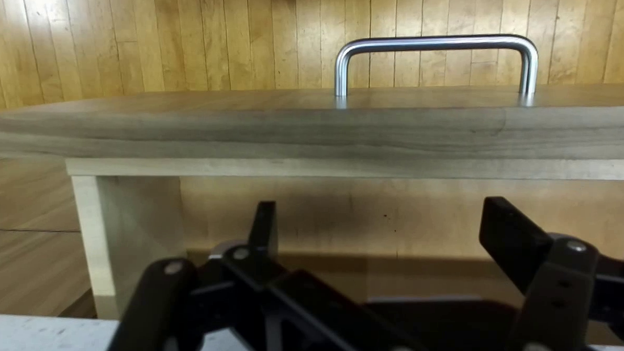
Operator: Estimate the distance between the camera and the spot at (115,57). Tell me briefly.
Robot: About 0.96 meters.
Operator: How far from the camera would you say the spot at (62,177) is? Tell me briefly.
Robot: Roughly 0.52 meters from the viewpoint.
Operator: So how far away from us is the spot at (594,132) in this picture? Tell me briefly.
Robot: Depth: 0.15 meters.
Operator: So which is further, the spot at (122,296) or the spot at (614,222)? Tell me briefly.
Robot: The spot at (614,222) is further.
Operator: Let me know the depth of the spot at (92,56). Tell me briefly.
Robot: The depth is 0.97 meters.
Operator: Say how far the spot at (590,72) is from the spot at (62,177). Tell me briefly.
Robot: Looks like 1.04 meters.
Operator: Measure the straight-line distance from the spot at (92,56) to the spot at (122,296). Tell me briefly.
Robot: About 0.96 meters apart.
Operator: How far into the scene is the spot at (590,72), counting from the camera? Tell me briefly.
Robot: Roughly 0.85 meters.
